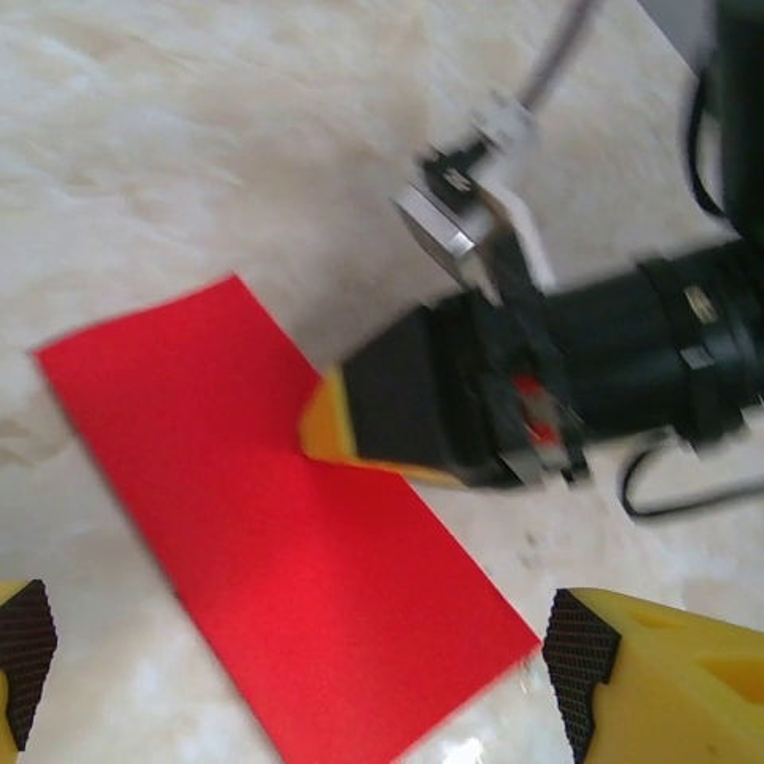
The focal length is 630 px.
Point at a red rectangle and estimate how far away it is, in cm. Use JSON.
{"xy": [274, 559], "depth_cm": 23.4}
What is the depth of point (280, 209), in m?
0.304
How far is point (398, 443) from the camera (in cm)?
20.6
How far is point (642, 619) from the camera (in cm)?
7.9
